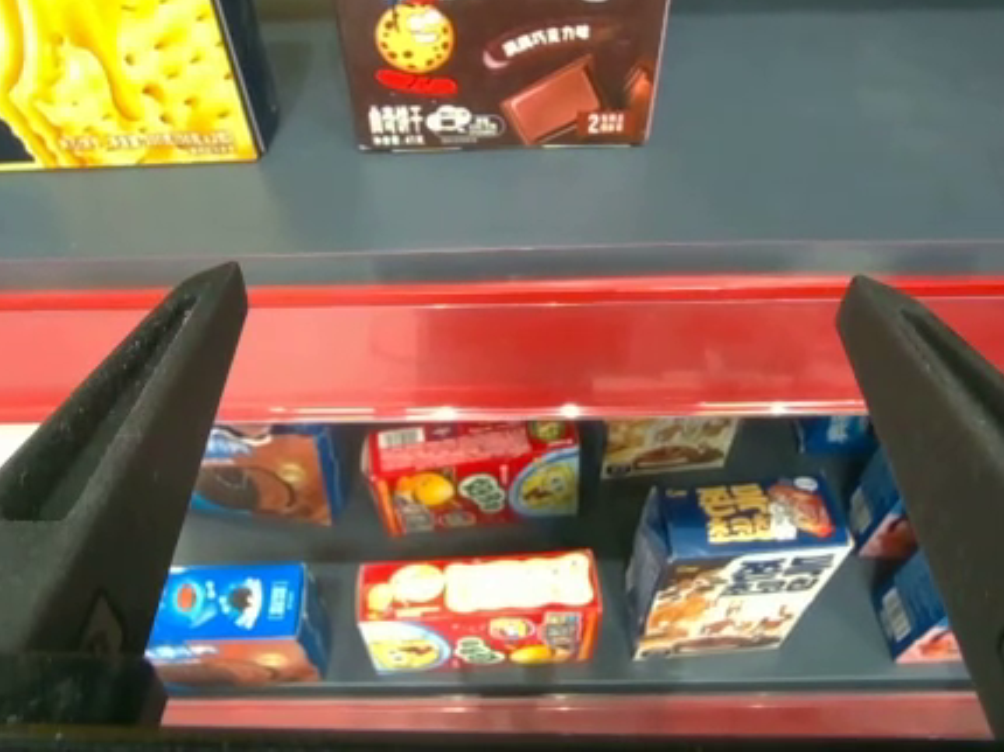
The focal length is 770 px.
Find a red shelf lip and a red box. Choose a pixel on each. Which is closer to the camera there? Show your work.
Red shelf lip: at (654, 344), depth: about 20.8 cm
Red box: at (493, 610), depth: about 48.5 cm
Comparison: 20.8 < 48.5
Closer to the camera: red shelf lip
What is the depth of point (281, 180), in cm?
23.1
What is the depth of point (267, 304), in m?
0.211
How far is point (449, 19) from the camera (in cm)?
20.3
